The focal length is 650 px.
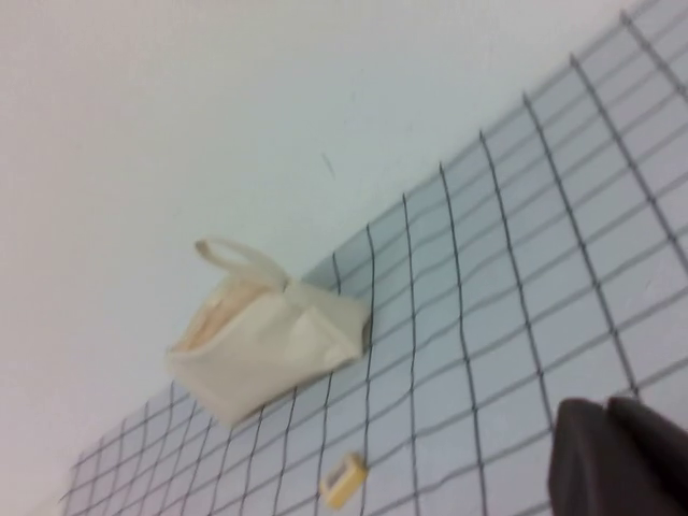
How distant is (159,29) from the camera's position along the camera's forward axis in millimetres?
574

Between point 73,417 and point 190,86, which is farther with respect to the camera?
point 73,417

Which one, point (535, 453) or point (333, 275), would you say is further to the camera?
point (333, 275)

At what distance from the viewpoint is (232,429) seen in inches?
25.83

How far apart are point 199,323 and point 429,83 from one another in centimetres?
30.7

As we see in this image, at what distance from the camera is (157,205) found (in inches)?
26.76

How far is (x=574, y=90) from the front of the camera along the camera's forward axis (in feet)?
1.813

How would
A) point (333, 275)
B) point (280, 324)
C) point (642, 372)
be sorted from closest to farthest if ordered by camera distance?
1. point (642, 372)
2. point (280, 324)
3. point (333, 275)

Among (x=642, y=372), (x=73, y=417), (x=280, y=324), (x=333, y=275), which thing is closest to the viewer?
(x=642, y=372)

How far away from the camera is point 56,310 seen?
2.502 ft

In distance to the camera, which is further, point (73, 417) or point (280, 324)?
point (73, 417)

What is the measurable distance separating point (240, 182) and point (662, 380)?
44.6 cm

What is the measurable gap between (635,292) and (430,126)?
0.989ft

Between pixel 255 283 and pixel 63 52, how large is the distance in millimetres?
270

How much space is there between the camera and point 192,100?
2.010 ft

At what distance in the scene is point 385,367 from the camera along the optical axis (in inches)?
20.71

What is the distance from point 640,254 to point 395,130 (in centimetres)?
29.5

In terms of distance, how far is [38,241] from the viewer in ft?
2.313

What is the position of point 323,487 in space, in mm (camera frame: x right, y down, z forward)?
(-14, 163, 494)

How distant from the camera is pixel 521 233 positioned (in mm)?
496

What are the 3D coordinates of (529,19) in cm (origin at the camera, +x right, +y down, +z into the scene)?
(16.3, -22.0, 57.3)

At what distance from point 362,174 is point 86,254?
1.033 feet

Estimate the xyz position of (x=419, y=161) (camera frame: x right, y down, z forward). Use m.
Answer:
(0.078, -0.111, 0.653)
